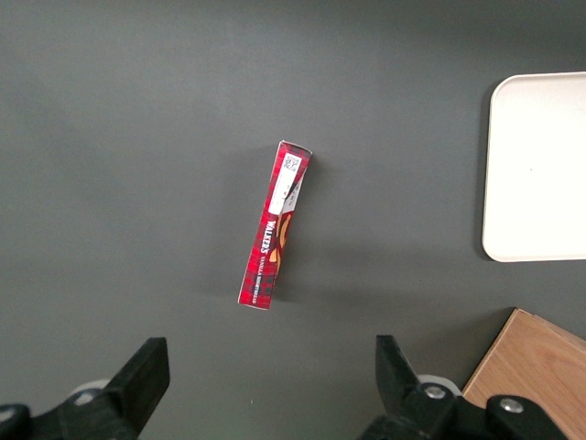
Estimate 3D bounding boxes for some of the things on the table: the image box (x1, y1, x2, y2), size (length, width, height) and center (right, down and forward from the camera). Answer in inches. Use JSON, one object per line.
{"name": "red plaid cookie box", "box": [238, 141, 312, 310], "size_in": [8.3, 1.6, 4.1], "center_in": [-0.9, 0.2, 19.0]}

